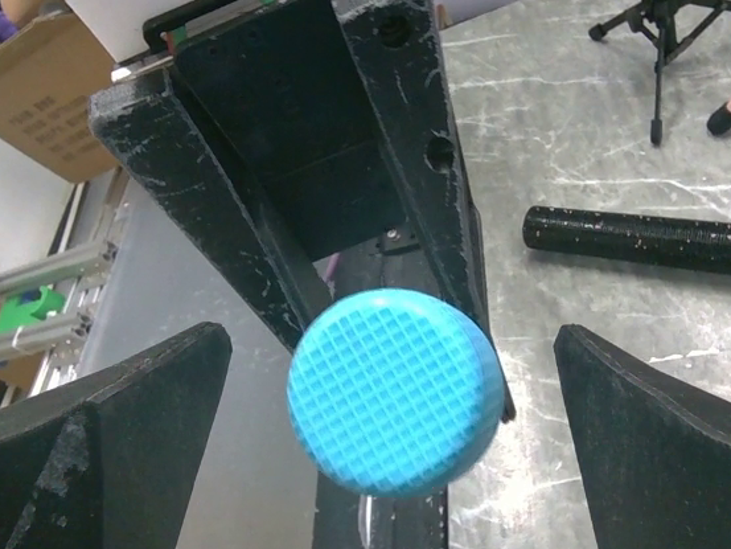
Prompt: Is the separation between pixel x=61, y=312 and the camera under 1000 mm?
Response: Yes

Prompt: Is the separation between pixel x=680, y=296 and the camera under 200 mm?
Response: No

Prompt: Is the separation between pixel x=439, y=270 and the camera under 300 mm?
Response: Yes

